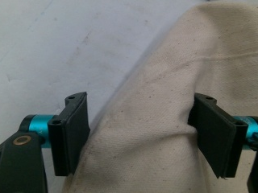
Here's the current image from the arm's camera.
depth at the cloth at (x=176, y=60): 10 cm.
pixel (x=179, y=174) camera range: 8 cm.
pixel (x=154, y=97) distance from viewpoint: 9 cm.
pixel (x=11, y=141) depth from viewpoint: 6 cm.
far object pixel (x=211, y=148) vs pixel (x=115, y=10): Pixel (x=115, y=10).
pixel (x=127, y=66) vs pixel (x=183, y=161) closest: Pixel (x=183, y=161).
